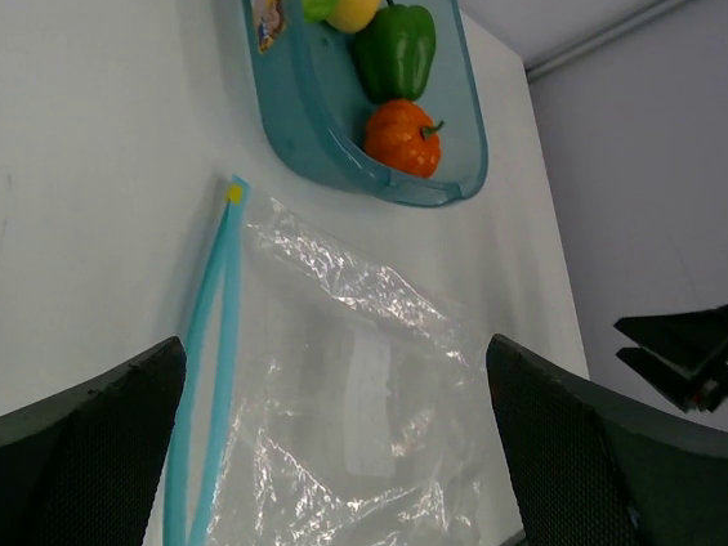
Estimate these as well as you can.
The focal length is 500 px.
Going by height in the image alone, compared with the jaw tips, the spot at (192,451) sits lower.
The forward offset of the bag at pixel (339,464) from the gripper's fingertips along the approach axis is 5.3 centimeters.
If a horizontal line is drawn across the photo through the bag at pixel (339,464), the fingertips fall above it.
